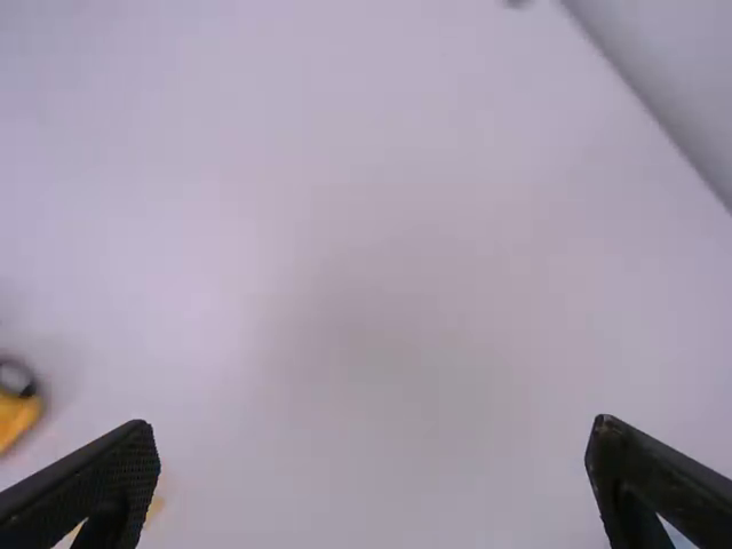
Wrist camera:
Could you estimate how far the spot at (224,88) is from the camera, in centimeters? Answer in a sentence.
Its depth is about 27.0 centimeters.

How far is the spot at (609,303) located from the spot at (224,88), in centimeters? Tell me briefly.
approx 28.2 centimeters

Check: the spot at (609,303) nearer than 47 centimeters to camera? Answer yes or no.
Yes

